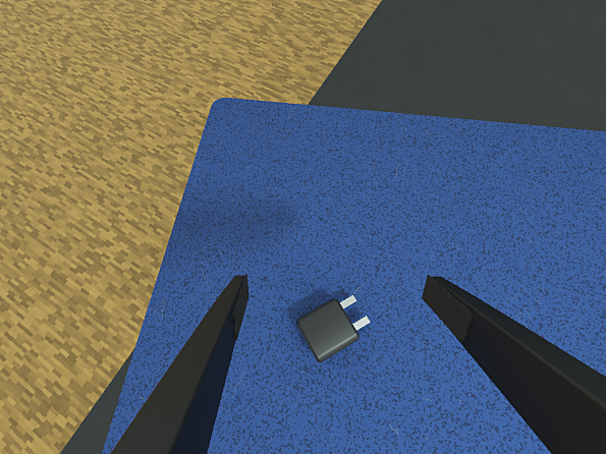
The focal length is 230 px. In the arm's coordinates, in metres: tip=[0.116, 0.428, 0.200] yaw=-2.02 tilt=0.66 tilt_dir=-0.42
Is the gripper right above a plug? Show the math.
Plug: pixel (330, 328)
Spot straight below the gripper: (313, 299)
Offset right in the image ≈ 0.013 m
Offset up in the image ≈ -0.026 m
Image right, in the arm's axes = (cos(yaw), sin(yaw)) = (cos(-2.02), sin(-2.02)) = (-0.434, -0.901)
Image up, in the arm's axes = (-sin(yaw), cos(yaw)) = (0.901, -0.434)
Move = offset right × image right + offset up × image up = 0.013 × (-0.434, -0.901) + (-0.026) × (0.901, -0.434) = (-0.029, 0.000) m
Goal = tip + move = (0.116, 0.428) + (-0.029, 0.000) = (0.087, 0.428) m
Length of the move = √((-0.029)² + 0.000²) = 0.029 m
Lined up (within 0.02 m)? 0.029 ≥ 0.02, so no
